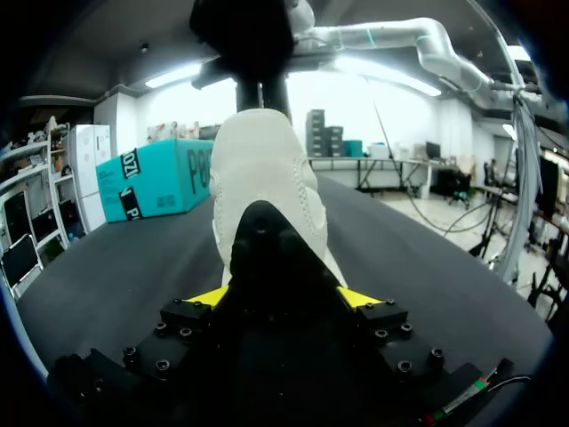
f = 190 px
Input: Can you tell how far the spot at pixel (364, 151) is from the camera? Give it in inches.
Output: That's 114.1 in.
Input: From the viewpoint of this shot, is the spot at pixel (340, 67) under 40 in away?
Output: no
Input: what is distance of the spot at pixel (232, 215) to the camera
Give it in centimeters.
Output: That's 8.7 cm.
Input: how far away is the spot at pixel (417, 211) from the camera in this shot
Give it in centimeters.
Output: It's 238.5 cm away.
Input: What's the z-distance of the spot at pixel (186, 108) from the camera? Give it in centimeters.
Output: Roughly 256.0 cm.
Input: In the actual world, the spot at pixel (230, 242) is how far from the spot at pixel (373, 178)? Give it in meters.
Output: About 3.741 m.
